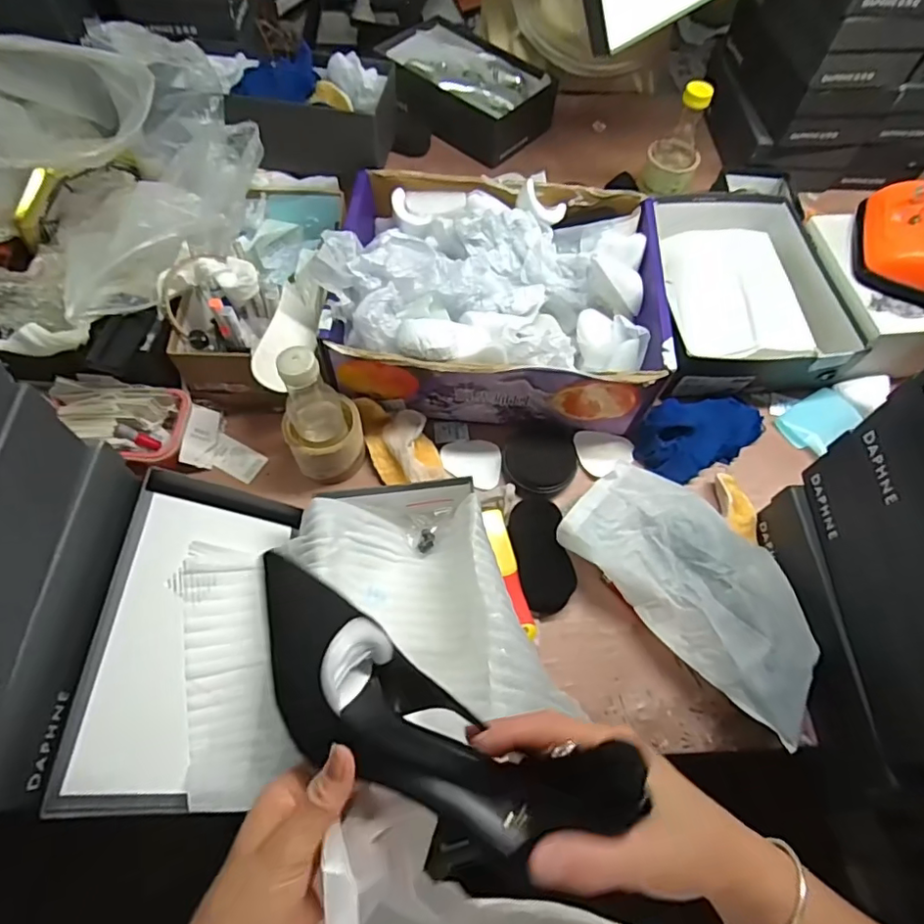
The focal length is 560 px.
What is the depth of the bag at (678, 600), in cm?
61.1
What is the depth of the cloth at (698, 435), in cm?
75.4
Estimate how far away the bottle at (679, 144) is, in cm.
88.5
